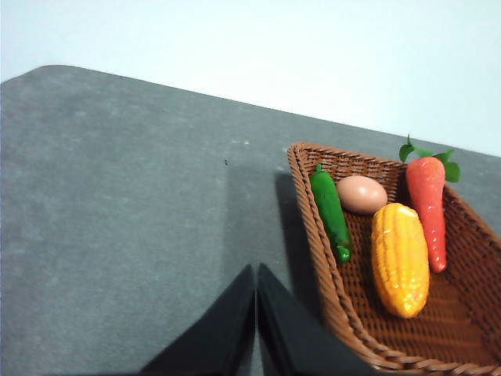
Question: Moving forward 180 mm along where it's aimed, does the hand stay short of the basket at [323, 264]? Yes or no?
Answer: No

Question: In this image, how far are the gripper's fingertips from the green pepper? Answer in a sentence.
Answer: The distance from the fingertips to the green pepper is 246 mm.

Question: Tell me the sideways offset of the tan egg relative to the end effector. Answer in a sentence.
Answer: The horizontal offset in the image from the tool tip to the tan egg is 117 mm right.

Question: How much farther forward along the gripper's pointing direction is the corn than the fingertips? Answer in a sentence.
Answer: In the pointing direction, the distance still to close between the jaws and the corn is 145 mm.

Question: In the left-right direction, how far is the carrot from the fingers? Answer in a sentence.
Answer: Laterally, the carrot lies away from the gripper tips by 186 mm right.

